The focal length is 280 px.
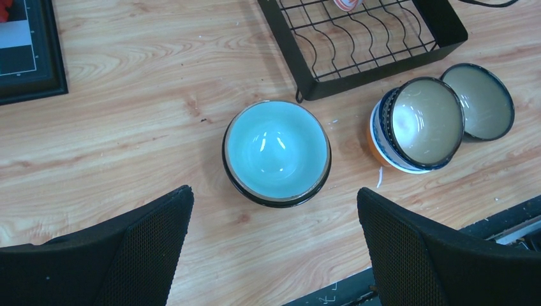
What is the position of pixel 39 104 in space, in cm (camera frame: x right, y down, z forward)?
(-30.2, -6.6, 34.9)

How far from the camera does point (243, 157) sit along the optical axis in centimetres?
32.7

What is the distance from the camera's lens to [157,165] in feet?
1.167

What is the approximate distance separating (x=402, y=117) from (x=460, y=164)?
146 millimetres

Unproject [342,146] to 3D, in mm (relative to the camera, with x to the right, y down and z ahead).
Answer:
(100, -14, 410)

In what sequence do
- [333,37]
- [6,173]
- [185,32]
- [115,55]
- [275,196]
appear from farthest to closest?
1. [333,37]
2. [185,32]
3. [115,55]
4. [6,173]
5. [275,196]

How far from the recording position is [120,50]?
38.8 cm

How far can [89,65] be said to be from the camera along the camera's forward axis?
0.374 m

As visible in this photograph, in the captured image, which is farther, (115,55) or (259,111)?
(115,55)

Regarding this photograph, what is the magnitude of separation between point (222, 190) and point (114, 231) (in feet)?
0.922

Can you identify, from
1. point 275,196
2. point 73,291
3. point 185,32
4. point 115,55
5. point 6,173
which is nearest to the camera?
point 73,291

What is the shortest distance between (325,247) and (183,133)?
0.800 ft

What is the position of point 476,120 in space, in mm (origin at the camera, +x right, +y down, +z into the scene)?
(316, -56, 428)

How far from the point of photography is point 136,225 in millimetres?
89

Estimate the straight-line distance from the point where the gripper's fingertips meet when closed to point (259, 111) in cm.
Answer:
19.1

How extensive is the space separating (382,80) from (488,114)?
0.167m

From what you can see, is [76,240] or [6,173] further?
[6,173]

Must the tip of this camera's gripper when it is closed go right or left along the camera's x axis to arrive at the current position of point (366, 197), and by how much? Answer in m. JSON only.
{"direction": "right", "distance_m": 0.045}

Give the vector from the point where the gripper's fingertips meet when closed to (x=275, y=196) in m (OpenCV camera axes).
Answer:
(0.001, 0.025, 0.151)

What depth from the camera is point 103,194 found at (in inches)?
13.19

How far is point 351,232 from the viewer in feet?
1.240

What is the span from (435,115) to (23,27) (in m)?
0.536

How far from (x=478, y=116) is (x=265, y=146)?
1.133 feet

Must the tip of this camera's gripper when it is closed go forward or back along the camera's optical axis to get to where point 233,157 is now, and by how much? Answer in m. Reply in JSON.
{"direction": "forward", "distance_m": 0.157}

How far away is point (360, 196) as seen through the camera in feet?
0.475

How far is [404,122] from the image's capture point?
0.388 meters

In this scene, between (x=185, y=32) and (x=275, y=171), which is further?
(x=185, y=32)
